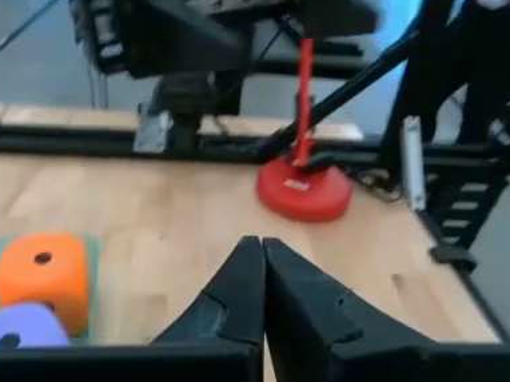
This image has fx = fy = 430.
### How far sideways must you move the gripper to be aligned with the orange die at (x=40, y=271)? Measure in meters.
left by 0.177 m

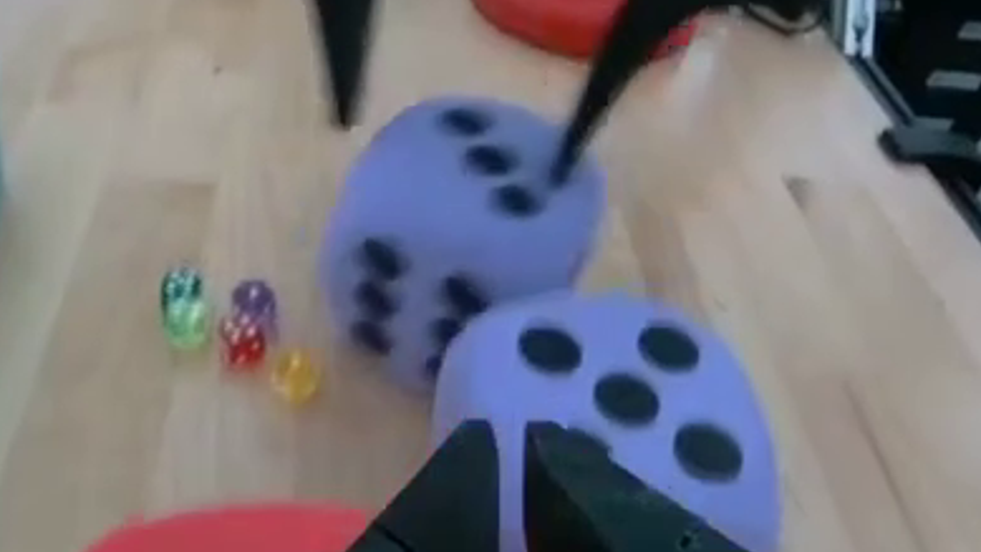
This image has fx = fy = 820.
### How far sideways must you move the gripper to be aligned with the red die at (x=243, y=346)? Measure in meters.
left by 0.080 m

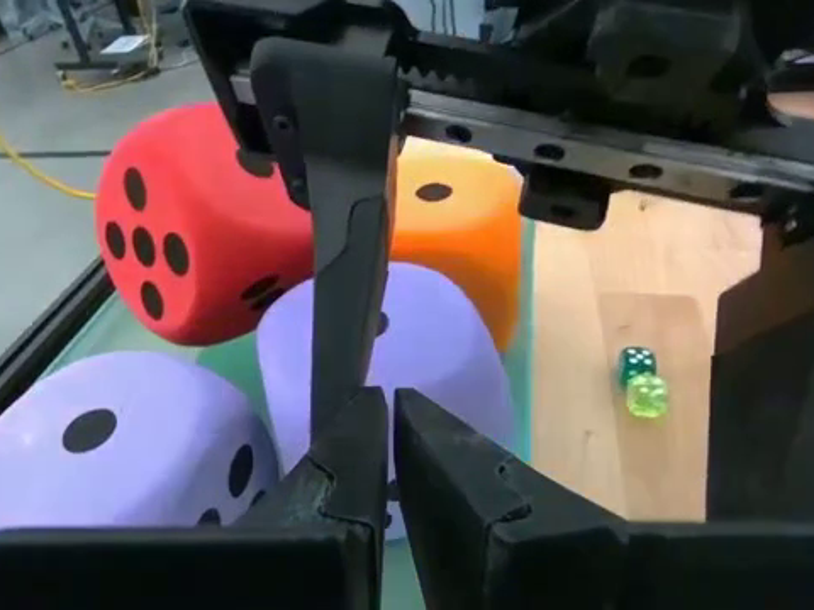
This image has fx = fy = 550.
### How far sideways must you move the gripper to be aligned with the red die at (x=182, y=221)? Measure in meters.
left by 0.067 m

